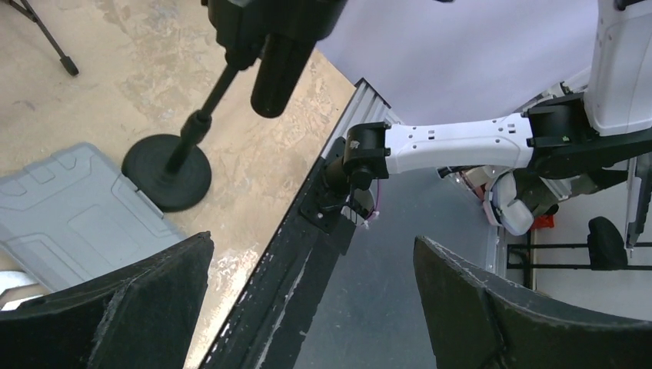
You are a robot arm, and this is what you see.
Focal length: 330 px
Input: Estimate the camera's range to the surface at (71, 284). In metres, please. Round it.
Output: 0.31
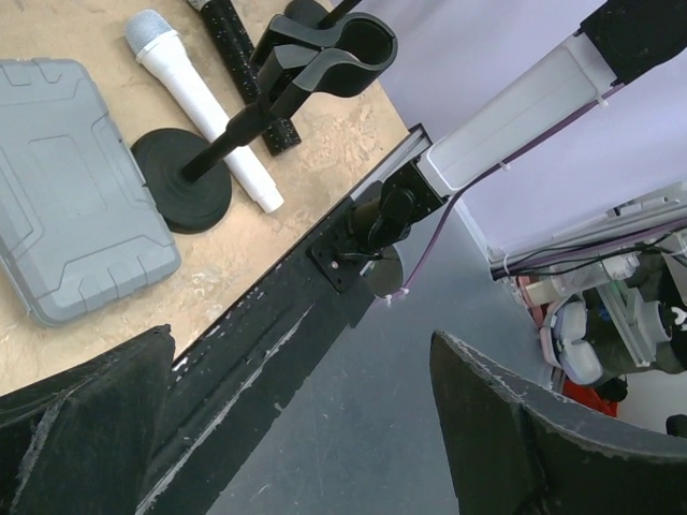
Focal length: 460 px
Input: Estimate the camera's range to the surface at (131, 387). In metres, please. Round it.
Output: 0.11
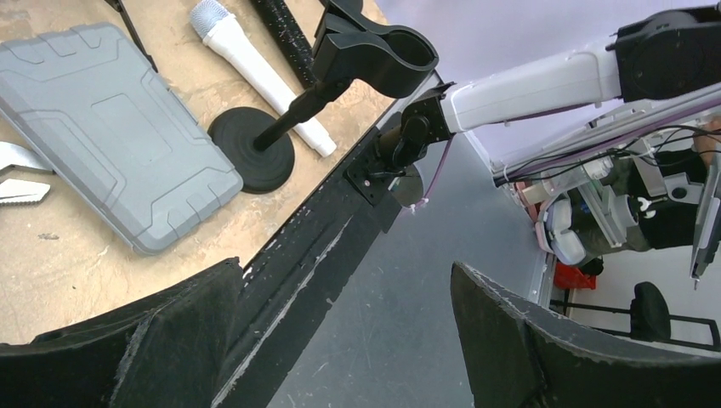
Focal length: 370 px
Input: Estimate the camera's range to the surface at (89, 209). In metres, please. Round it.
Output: 0.32
